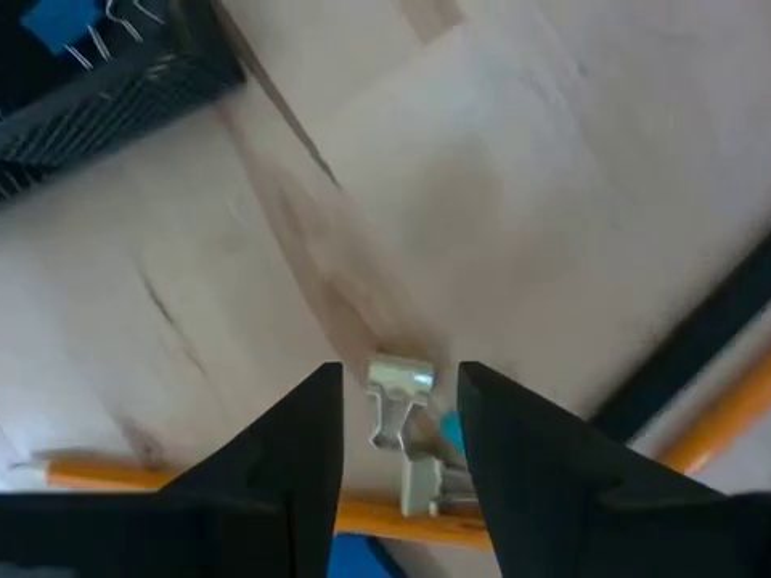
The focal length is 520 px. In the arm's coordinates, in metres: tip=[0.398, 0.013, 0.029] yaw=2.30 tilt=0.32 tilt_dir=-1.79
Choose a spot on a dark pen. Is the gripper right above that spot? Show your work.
Dark pen: pixel (752, 297)
Where the gripper would land: (411, 364)
Error right in the picture ≈ 0.076 m
Error up in the picture ≈ 0.018 m
Picture right, in the arm's axes = (cos(yaw), sin(yaw)) = (cos(2.30), sin(2.30)) = (-0.666, 0.746)
Picture up, in the arm's axes = (-sin(yaw), cos(yaw)) = (-0.746, -0.666)
Move = error right × picture right + error up × picture up = 0.076 × (-0.666, 0.746) + 0.018 × (-0.746, -0.666) = (-0.064, 0.045) m
New position = tip + move = (0.398, 0.013) + (-0.064, 0.045) = (0.334, 0.058) m
Distance to move = √((-0.064)² + 0.045²) = 0.078 m
Lined up (within 0.02 m)? 0.078 ≥ 0.02, so no
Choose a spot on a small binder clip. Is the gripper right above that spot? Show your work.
Small binder clip: pixel (402, 421)
Where the gripper would land: (411, 364)
Error right in the picture ≈ -0.002 m
Error up in the picture ≈ -0.016 m
Picture right, in the arm's axes = (cos(yaw), sin(yaw)) = (cos(2.30), sin(2.30)) = (-0.666, 0.746)
Picture up, in the arm's axes = (-sin(yaw), cos(yaw)) = (-0.746, -0.666)
Move = error right × picture right + error up × picture up = -0.002 × (-0.666, 0.746) + (-0.016) × (-0.746, -0.666) = (0.013, 0.009) m
New position = tip + move = (0.398, 0.013) + (0.013, 0.009) = (0.411, 0.022) m
Distance to move = √(0.013² + 0.009²) = 0.016 m
Lined up (within 0.02 m)? 0.016 < 0.02, so yes
